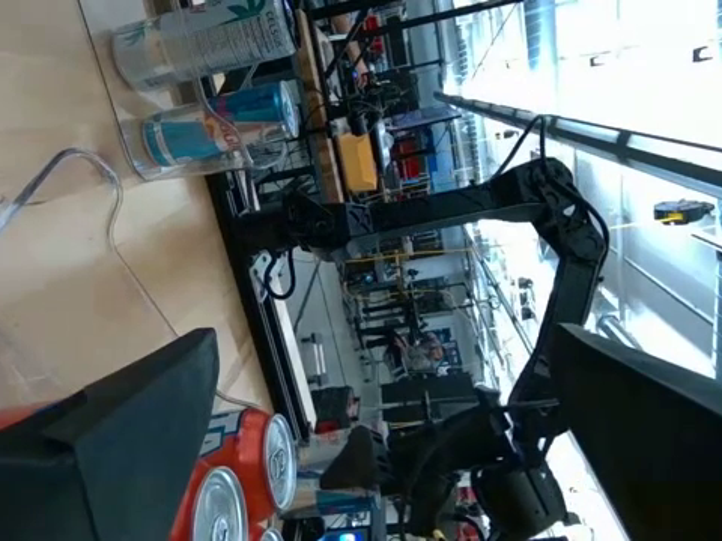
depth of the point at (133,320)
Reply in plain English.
The point at (133,320) is at a depth of 33.6 cm.

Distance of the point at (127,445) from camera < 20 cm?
yes

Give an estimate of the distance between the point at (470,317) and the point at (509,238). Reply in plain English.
As the crow flies, the point at (470,317) to the point at (509,238) is 71.0 cm.

